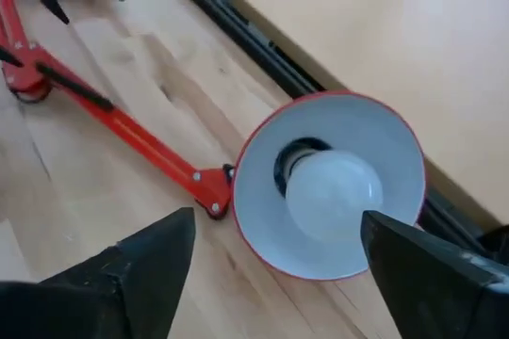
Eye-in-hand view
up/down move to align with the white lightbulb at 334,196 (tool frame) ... 23 millimeters down
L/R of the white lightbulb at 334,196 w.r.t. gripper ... right
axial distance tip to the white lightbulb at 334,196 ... 73 millimeters
